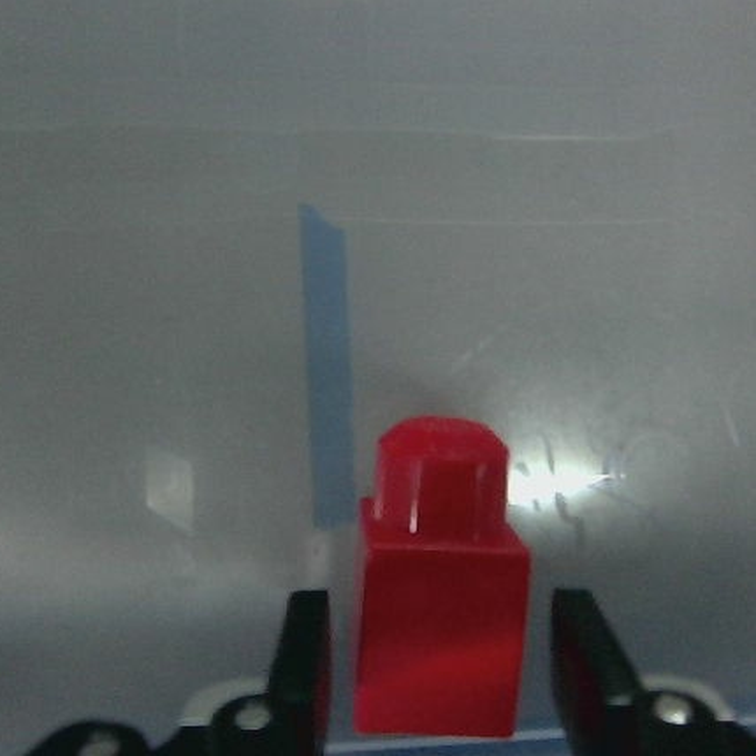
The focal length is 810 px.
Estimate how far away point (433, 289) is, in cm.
18.5
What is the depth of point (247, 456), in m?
0.183
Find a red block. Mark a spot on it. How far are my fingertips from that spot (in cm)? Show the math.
Where the fingertips would meet: pixel (448, 629), depth ≈ 16.0 cm
Red block: pixel (445, 563), depth ≈ 15.3 cm
Forward = object depth - fingertip depth = 15.3 - 16.0 = -0.7 cm
Right of the fingertips ≈ -0.1 cm
Down from the fingertips ≈ -1.5 cm
Distance = √(forward² + right² + down²) = √((-0.7)² + (-0.1)² + (-1.5)²) = 1.7 cm
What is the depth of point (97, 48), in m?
0.172
